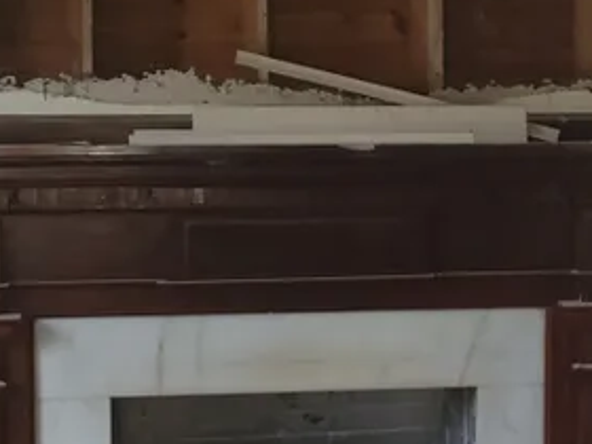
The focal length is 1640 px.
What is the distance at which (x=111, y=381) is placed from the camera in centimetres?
366

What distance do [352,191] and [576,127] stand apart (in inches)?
23.3

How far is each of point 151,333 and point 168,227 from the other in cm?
24

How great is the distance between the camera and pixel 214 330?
145 inches

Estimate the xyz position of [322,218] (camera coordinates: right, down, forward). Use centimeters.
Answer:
(6, -1, 365)

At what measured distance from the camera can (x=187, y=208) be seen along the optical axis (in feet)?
11.9

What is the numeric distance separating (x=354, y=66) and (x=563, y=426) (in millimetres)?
967

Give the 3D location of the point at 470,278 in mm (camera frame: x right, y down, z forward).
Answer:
(398, 127, 3717)

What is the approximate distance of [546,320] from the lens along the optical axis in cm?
375

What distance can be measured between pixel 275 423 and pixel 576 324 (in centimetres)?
77

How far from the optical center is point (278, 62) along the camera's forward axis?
377 centimetres

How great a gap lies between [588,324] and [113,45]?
1267mm

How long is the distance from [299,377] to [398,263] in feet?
1.12

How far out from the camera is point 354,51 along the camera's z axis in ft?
12.7

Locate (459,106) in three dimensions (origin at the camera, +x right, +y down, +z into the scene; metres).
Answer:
(0.37, -0.26, 3.71)

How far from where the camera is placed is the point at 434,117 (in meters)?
3.66

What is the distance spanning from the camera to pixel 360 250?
368cm

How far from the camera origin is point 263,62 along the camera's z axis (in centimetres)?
377
